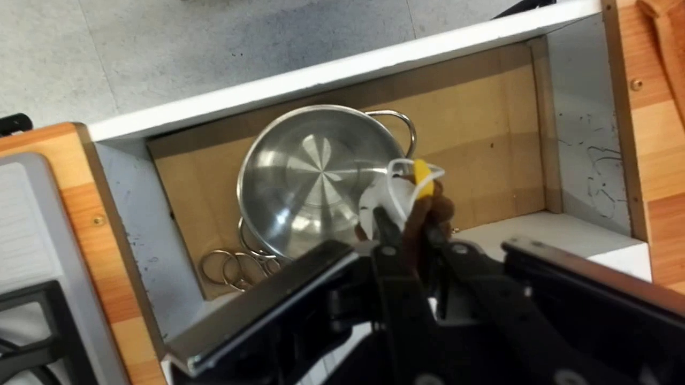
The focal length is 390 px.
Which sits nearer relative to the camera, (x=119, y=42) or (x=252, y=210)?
(x=252, y=210)

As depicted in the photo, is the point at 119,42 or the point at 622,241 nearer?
the point at 622,241

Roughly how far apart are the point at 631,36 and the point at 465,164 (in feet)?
0.460

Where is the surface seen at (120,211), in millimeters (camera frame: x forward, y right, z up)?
(253, -142, -12)

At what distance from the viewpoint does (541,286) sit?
3.94 inches

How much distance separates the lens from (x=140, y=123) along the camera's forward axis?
0.237 m

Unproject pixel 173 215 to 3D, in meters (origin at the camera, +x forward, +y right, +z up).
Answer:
(0.325, -0.139, -0.019)

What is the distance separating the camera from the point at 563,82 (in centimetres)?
29.5

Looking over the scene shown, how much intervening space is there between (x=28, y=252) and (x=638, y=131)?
0.368 m

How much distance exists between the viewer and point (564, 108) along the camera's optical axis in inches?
11.86

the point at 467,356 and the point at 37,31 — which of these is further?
the point at 37,31

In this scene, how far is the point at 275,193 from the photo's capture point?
0.949 ft

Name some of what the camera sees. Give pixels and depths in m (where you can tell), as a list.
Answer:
- shiny steel pot (284, 155): 0.282 m
- small brown plush toy (442, 207)

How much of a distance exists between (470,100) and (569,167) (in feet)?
0.307

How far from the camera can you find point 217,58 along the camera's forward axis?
2.526ft

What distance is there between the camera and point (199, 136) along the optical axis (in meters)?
0.310

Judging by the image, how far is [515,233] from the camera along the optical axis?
12.14 inches

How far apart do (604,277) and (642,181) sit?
0.177m
